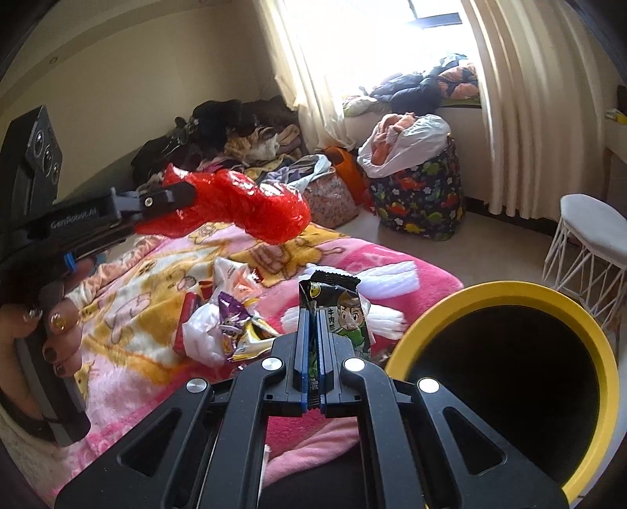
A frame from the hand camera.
estimated depth of the point at (236, 191) ... 0.164 m.
the point at (270, 284) range from camera ... 0.377 m.
farther one between the point at (410, 199) and the point at (135, 211) ... The point at (410, 199).
est. distance the point at (270, 284) to the point at (135, 211) ... 0.276 m.
the point at (245, 163) depth (from camera) ... 1.657 m.
the point at (236, 191) ↔ the point at (410, 199) distance ... 1.064 m.
